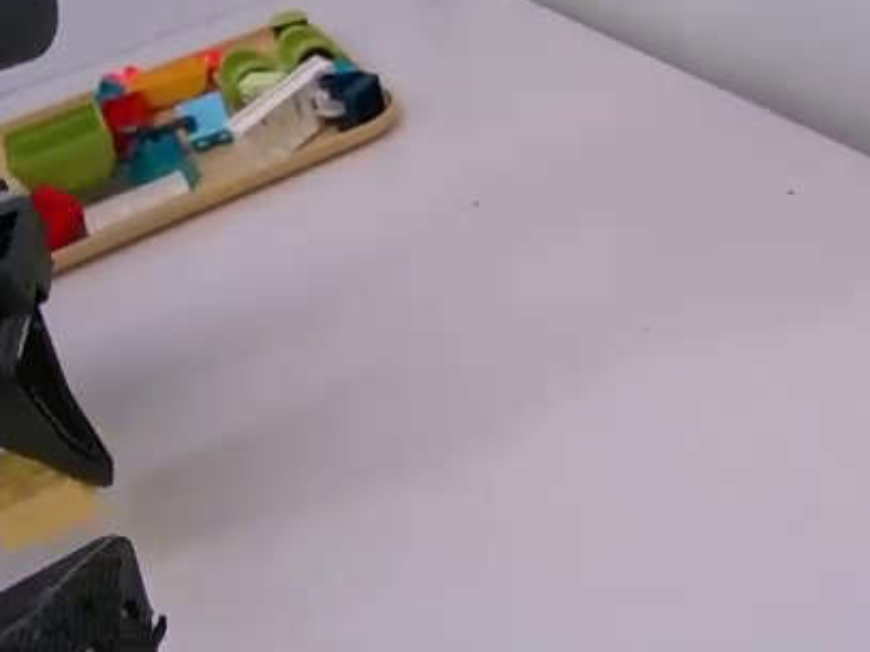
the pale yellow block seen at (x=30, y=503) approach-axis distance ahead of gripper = 15.6 centimetres
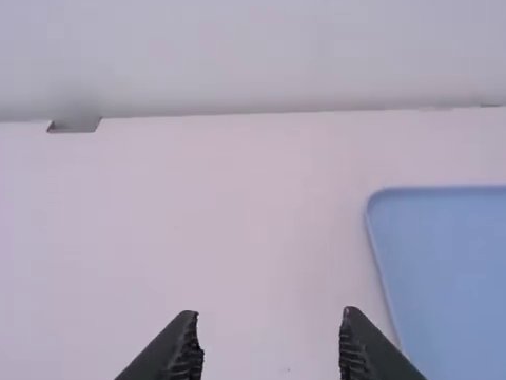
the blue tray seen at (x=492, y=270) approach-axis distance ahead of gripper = 21.7 centimetres
